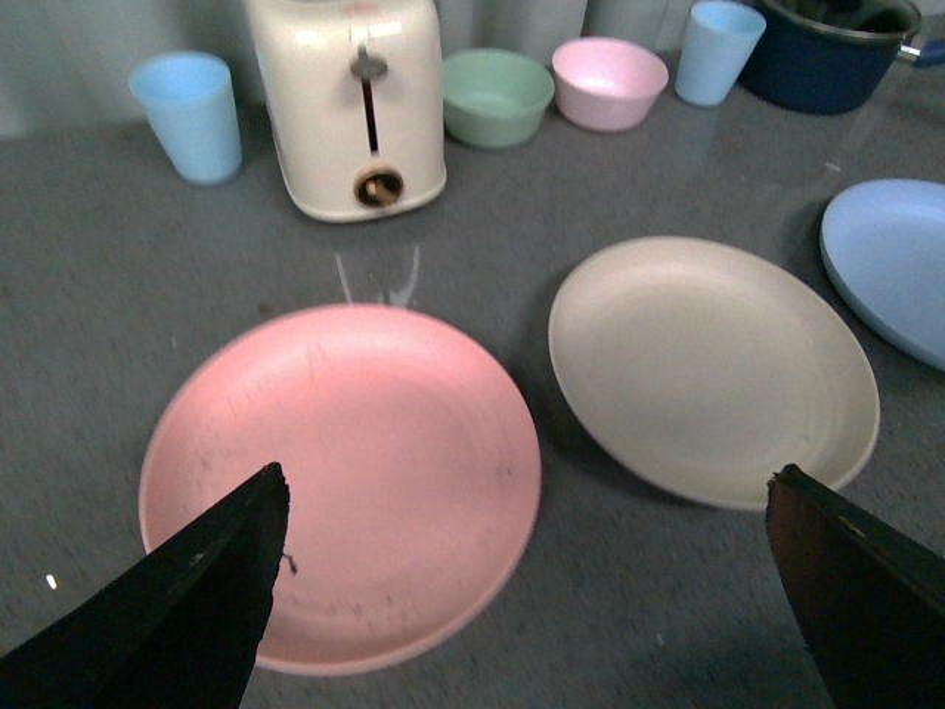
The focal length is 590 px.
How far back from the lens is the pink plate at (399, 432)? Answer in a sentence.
I'd say 14.9 inches.
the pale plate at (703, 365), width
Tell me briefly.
8.4 inches or so.
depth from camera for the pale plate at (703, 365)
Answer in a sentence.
I'd estimate 16.4 inches.
